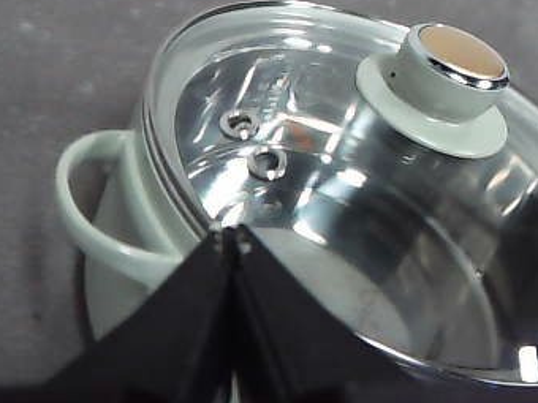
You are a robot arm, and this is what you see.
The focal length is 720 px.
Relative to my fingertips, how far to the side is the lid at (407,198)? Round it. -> My estimate is 10 cm right.
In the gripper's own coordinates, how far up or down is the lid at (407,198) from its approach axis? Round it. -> The gripper should go 12 cm down.
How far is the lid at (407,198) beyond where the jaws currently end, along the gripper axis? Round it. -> Approx. 25 cm.
